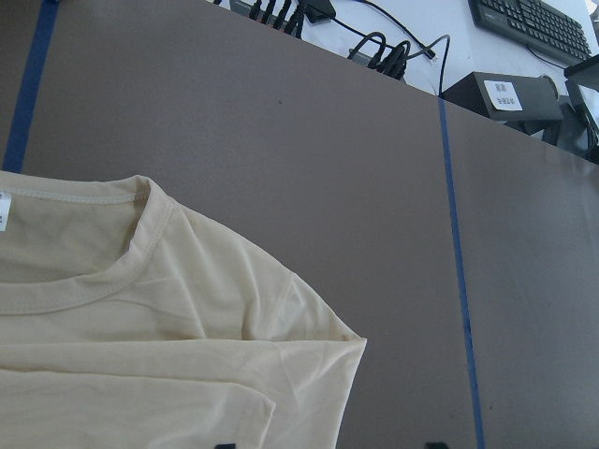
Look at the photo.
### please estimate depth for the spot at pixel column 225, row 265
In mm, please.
Measured from the camera, the spot at pixel column 225, row 265 is 312 millimetres away.

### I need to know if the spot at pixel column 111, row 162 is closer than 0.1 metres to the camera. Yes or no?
No.

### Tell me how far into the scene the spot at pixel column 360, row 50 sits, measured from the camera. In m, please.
The estimated depth of the spot at pixel column 360, row 50 from the camera is 0.613 metres.

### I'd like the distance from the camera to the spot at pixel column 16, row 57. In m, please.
Along the camera's viewing axis, the spot at pixel column 16, row 57 is 0.286 metres out.

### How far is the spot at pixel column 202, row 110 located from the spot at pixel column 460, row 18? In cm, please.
The estimated distance from the spot at pixel column 460, row 18 to the spot at pixel column 202, row 110 is 65.7 centimetres.

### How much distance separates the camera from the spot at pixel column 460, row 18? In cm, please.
The spot at pixel column 460, row 18 is at a depth of 80.2 centimetres.

